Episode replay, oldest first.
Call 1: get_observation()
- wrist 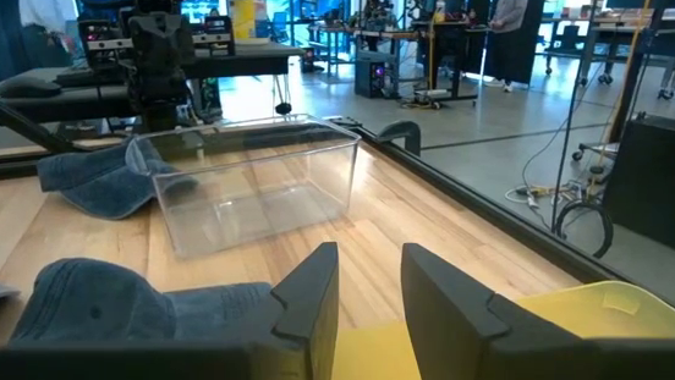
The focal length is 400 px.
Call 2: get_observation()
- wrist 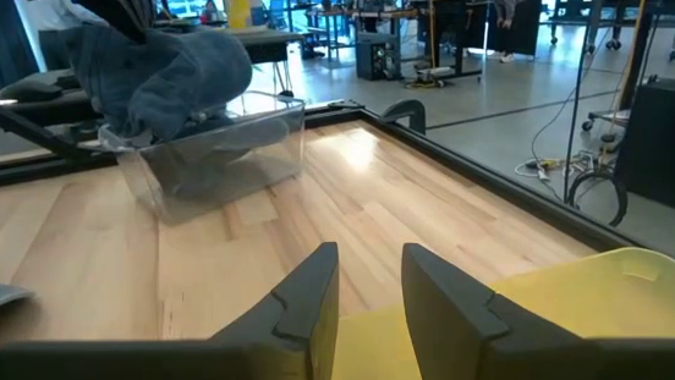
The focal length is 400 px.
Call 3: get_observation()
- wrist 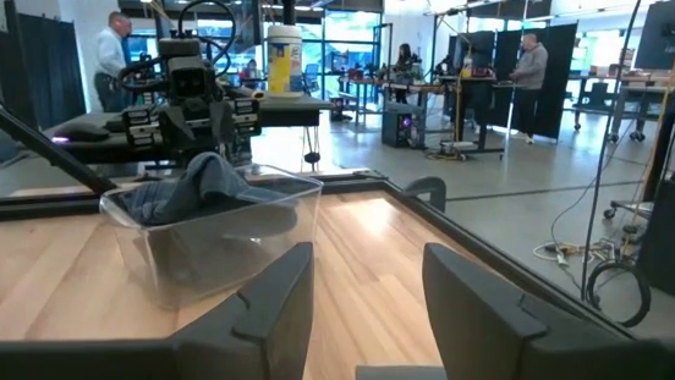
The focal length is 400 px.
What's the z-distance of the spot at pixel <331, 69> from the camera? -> 18.5 ft
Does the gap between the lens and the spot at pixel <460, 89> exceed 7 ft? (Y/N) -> Y
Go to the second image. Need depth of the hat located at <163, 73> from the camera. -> 1.4 ft
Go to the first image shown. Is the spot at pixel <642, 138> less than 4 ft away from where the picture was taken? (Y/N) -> N
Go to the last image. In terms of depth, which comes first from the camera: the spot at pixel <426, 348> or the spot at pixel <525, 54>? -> the spot at pixel <426, 348>
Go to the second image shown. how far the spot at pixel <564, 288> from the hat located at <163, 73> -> 1.4 ft
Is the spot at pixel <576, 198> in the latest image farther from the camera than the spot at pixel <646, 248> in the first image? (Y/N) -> Y
